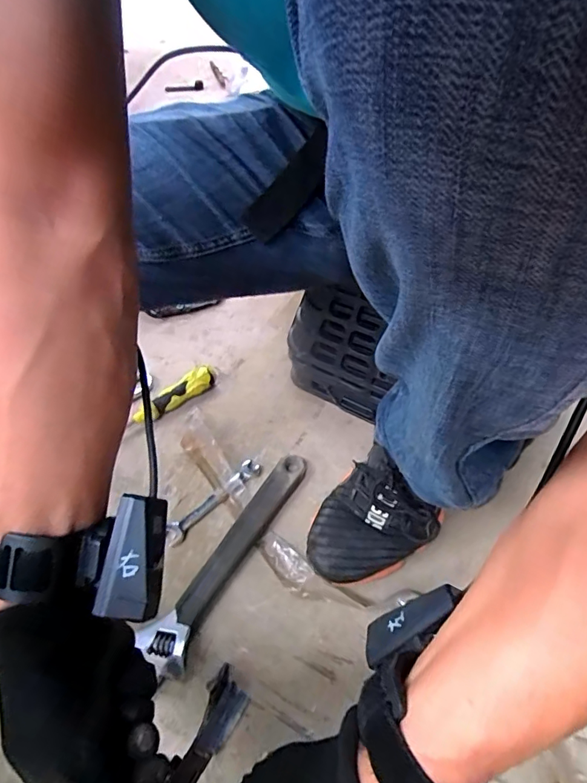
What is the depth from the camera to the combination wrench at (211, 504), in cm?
51.2
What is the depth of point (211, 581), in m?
0.467
